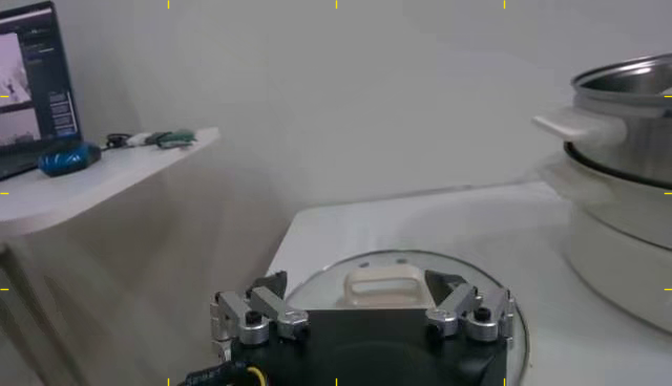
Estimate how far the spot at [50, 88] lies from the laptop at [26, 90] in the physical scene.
50 millimetres
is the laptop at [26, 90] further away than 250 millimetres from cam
yes
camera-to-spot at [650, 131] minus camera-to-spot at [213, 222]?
-514 millimetres
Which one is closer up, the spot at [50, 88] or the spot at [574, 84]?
the spot at [574, 84]
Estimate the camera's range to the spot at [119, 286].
883 millimetres
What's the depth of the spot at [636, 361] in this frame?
298 millimetres
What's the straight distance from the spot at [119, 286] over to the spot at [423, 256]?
807 millimetres
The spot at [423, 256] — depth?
490 millimetres
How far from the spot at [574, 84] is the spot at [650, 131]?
105 millimetres
